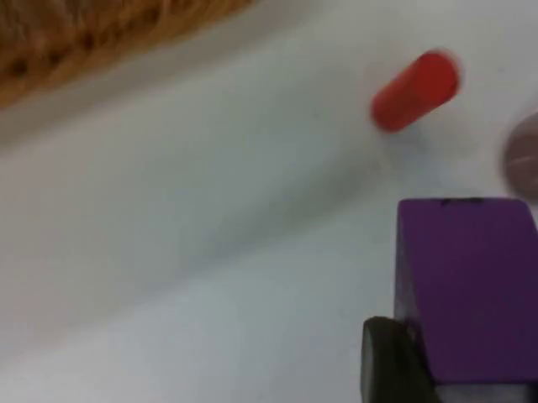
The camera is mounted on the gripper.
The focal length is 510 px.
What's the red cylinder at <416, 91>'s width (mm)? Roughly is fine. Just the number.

27

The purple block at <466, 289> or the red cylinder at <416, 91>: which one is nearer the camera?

purple block

